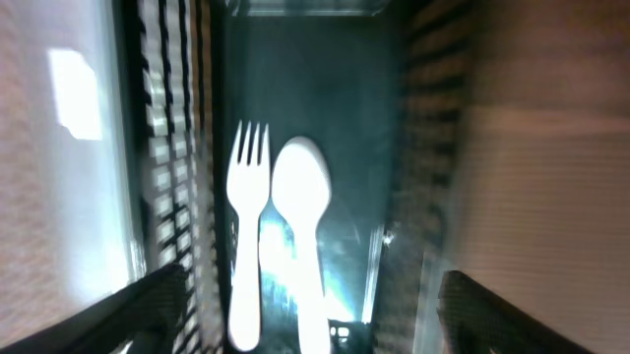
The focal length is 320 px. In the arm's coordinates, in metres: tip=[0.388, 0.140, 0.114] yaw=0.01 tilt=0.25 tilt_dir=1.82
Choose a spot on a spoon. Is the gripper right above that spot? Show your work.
Spoon: pixel (300, 181)
Going straight down, the gripper lands at: (323, 194)
Error right in the image ≈ -0.015 m
Error up in the image ≈ 0.009 m
Image right, in the arm's axes = (cos(yaw), sin(yaw)) = (cos(0.01), sin(0.01)) = (1.000, 0.010)
Image up, in the arm's axes = (-sin(yaw), cos(yaw)) = (-0.010, 1.000)
Move = error right × image right + error up × image up = -0.015 × (1.000, 0.010) + 0.009 × (-0.010, 1.000) = (-0.015, 0.009) m
Target = tip + move = (0.388, 0.140) + (-0.015, 0.009) = (0.373, 0.149) m
Distance to move = √((-0.015)² + 0.009²) = 0.017 m
Lined up (within 0.02 m)? 0.017 < 0.02, so yes
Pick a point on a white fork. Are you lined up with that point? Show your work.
White fork: pixel (248, 175)
Going straight down, the gripper lands at: (323, 194)
Error right in the image ≈ -0.049 m
Error up in the image ≈ 0.013 m
Image right, in the arm's axes = (cos(yaw), sin(yaw)) = (cos(0.01), sin(0.01)) = (1.000, 0.010)
Image up, in the arm's axes = (-sin(yaw), cos(yaw)) = (-0.010, 1.000)
Move = error right × image right + error up × image up = -0.049 × (1.000, 0.010) + 0.013 × (-0.010, 1.000) = (-0.049, 0.013) m
Target = tip + move = (0.388, 0.140) + (-0.049, 0.013) = (0.339, 0.153) m
Distance to move = √((-0.049)² + 0.013²) = 0.051 m
Lined up (within 0.02 m)? 0.051 ≥ 0.02, so no
